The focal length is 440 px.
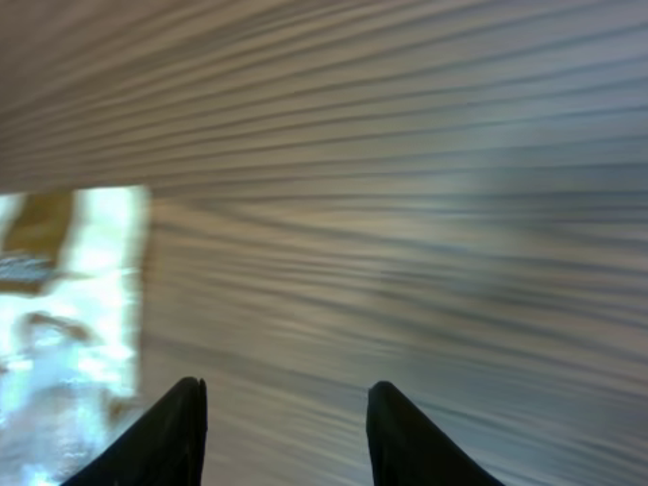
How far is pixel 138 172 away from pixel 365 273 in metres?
0.13

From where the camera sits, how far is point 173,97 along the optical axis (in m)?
0.21

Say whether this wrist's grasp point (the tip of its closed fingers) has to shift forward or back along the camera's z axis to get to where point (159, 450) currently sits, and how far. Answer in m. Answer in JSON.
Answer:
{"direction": "back", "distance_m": 0.031}

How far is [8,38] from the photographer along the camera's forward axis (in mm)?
265

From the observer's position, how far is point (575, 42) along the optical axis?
5.73 inches

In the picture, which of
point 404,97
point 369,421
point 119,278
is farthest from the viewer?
point 119,278

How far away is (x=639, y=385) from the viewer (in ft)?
0.48

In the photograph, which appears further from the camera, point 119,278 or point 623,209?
point 119,278

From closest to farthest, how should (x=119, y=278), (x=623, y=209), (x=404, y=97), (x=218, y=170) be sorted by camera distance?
(x=623, y=209) → (x=404, y=97) → (x=218, y=170) → (x=119, y=278)

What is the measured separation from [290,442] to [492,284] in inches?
4.47

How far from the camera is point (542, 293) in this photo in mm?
154

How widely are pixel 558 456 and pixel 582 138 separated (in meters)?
0.11

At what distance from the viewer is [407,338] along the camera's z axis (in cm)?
17.4

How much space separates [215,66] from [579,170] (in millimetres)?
156

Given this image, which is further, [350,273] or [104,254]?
[104,254]

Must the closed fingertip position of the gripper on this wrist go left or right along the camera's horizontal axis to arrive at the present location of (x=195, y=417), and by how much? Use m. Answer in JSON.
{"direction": "left", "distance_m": 0.018}

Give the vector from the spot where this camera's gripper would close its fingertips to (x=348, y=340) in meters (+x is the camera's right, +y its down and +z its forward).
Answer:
(0.018, 0.006, 0.090)

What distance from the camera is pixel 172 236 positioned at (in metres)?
0.22

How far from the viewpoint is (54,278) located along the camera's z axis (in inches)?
9.16

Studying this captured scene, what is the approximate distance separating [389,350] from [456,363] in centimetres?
2.6

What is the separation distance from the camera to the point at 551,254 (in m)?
0.15

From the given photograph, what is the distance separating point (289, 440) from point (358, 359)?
0.05 meters

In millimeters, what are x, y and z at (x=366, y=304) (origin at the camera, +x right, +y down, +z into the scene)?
(17, 25, 180)

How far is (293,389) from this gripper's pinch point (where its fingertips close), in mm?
107

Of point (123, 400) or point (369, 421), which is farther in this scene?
point (123, 400)

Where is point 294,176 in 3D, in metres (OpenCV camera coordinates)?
(-0.013, -0.029, 0.189)

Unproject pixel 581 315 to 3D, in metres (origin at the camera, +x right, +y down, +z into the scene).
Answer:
(0.084, 0.024, 0.150)
